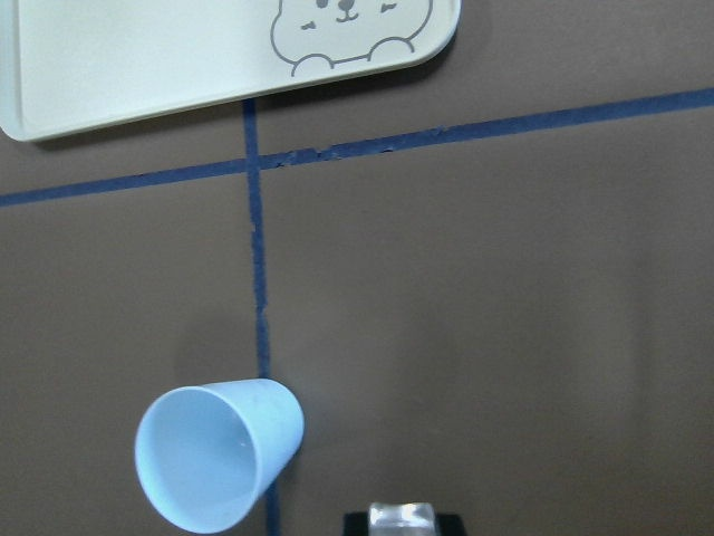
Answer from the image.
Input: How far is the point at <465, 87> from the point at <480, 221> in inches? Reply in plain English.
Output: Straight line: 3 inches.
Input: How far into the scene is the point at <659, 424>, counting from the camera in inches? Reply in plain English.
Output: Roughly 11 inches.
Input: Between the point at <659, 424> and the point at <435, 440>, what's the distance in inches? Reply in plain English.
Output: I'd say 5 inches.
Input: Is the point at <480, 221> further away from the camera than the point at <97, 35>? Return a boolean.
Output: False
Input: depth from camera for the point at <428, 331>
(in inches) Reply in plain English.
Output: Approximately 13 inches.
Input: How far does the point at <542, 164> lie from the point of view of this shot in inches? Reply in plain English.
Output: Roughly 12 inches from the viewpoint.
